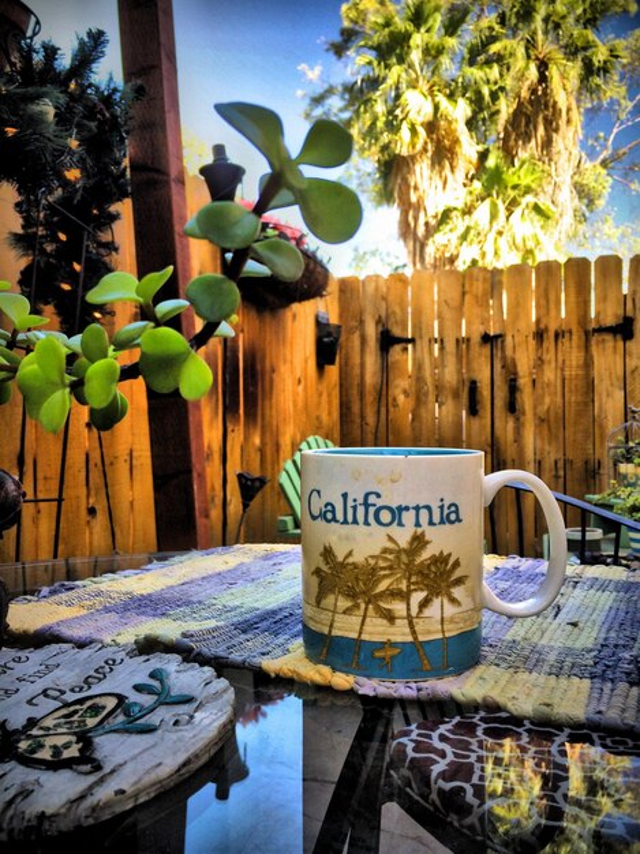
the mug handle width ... 4.5cm
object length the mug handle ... 7.0cm
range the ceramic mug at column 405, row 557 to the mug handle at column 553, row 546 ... 8.2cm
